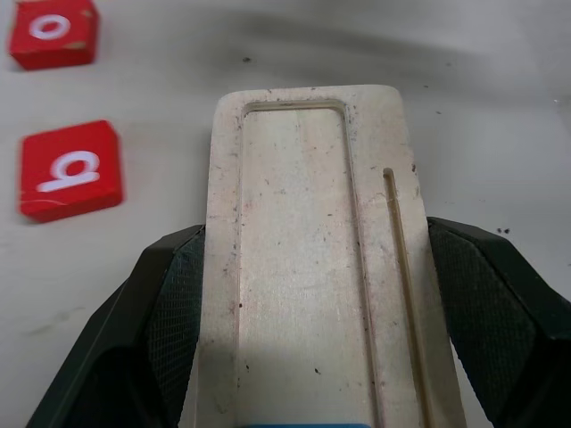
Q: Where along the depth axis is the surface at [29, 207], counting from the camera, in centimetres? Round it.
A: 11 cm
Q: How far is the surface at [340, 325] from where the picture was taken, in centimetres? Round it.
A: 9 cm
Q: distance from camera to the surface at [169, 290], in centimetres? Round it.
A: 7 cm
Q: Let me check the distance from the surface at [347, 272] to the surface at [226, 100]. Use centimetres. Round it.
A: 7 cm
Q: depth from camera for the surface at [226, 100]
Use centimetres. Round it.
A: 12 cm
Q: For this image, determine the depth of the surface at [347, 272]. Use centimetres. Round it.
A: 9 cm
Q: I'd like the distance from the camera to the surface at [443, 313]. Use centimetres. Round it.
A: 9 cm
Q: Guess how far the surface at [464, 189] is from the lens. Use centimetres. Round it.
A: 12 cm
